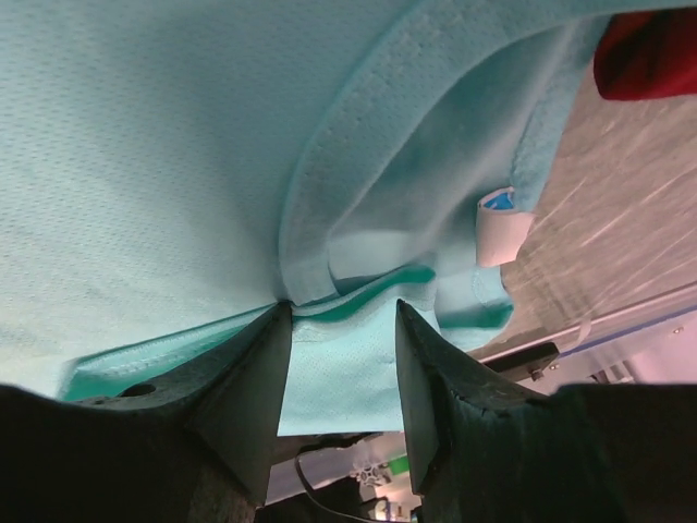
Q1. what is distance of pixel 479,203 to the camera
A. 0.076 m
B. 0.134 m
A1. B.

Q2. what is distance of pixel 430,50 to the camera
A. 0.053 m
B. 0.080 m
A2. B.

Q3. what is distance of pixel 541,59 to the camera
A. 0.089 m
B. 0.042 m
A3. A.

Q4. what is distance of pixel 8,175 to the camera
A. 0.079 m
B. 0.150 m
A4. A.

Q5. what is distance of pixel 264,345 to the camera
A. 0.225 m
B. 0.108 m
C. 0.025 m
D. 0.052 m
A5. B.

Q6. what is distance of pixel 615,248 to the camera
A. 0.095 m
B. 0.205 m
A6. B.

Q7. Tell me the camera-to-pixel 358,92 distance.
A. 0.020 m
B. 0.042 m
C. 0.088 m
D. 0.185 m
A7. C.

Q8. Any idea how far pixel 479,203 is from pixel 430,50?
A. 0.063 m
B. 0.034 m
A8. A.

